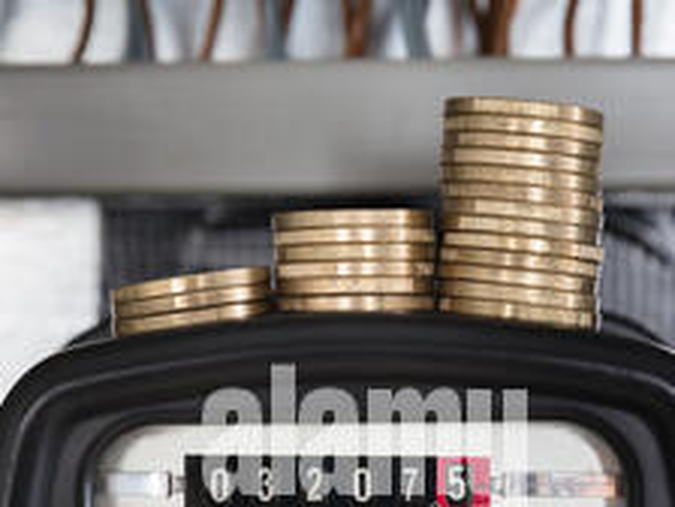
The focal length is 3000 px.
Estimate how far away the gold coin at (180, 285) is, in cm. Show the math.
Opposite edges: (114, 290), (269, 281)
True span ≈ 2.4 cm
Span in pixels = √((269 - 114)² + (290 - 281)²) = 155 px
Depth = focal length · true span / span in pixels = 3000 · 2.4 / 155 = 46.5 cm
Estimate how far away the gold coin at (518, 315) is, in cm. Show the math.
Opposite edges: (439, 303), (596, 321)
True span ≈ 2.4 cm
Span in pixels = √((596 - 439)² + (321 - 303)²) = 158 px
Depth = focal length · true span / span in pixels = 3000 · 2.4 / 158 = 45.6 cm
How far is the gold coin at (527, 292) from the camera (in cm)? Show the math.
Opposite edges: (440, 287), (596, 301)
True span ≈ 2.3 cm
Span in pixels = √((596 - 440)² + (301 - 287)²) = 157 px
Depth = focal length · true span / span in pixels = 3000 · 2.3 / 157 = 43.9 cm
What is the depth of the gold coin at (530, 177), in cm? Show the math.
Opposite edges: (443, 172), (598, 182)
True span ≈ 2.3 cm
Span in pixels = √((598 - 443)² + (182 - 172)²) = 155 px
Depth = focal length · true span / span in pixels = 3000 · 2.3 / 155 = 44.5 cm
